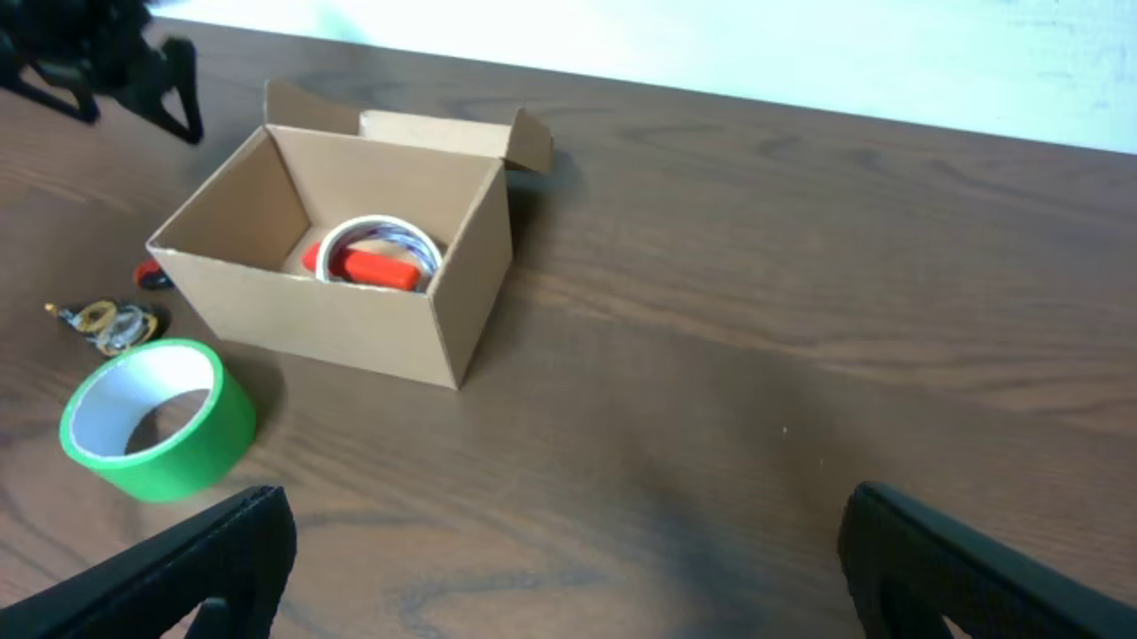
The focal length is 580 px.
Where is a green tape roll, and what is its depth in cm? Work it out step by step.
Pixel: (171, 366)
Opposite edges: (105, 366), (218, 479)
Apparent size = √((218 - 105)² + (479 - 366)²) = 160 px
Actual size ≈ 10.1 cm
Distance = focal length · actual size / apparent size = 580 · 10.1 / 160 = 36.6 cm
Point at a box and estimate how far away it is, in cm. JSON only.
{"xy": [338, 162], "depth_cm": 44.3}
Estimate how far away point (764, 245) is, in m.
0.49
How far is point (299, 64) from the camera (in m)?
0.69
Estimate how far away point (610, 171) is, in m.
0.55
